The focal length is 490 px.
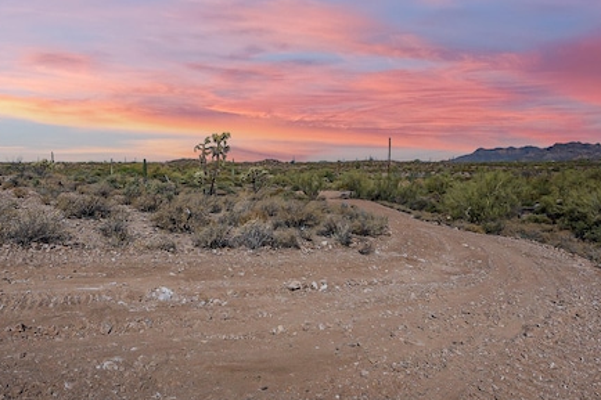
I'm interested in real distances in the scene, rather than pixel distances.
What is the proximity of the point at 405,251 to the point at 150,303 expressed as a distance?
784 centimetres

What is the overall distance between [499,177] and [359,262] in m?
15.6

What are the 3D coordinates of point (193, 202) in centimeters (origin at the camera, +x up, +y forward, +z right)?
(-9, 1624, -358)

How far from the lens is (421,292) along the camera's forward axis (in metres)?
9.19

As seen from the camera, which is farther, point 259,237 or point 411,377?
point 259,237

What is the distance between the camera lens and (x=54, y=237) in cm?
1079

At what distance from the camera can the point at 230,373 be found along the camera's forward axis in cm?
540

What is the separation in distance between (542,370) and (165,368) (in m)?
4.44

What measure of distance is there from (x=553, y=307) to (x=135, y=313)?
7109 millimetres

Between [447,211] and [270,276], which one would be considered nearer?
[270,276]

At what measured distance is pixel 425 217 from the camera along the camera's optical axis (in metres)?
23.1

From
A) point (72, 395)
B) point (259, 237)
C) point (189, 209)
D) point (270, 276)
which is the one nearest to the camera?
point (72, 395)

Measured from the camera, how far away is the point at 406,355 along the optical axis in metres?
6.19

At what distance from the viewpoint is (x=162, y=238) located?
1193 centimetres

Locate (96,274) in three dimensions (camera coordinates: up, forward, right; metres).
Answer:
(-1.32, 8.62, -3.61)

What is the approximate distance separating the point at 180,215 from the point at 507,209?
15177 mm

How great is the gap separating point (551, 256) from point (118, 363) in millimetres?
12742

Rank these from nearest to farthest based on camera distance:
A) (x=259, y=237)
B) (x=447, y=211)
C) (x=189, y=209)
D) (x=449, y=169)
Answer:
(x=259, y=237), (x=189, y=209), (x=447, y=211), (x=449, y=169)

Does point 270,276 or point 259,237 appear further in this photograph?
point 259,237

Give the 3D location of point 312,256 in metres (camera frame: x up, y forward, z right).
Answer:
(-1.32, 11.51, 0.27)

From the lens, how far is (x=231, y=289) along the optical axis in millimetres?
8345

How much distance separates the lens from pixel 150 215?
15910 mm

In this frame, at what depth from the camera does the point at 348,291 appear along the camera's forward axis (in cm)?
887
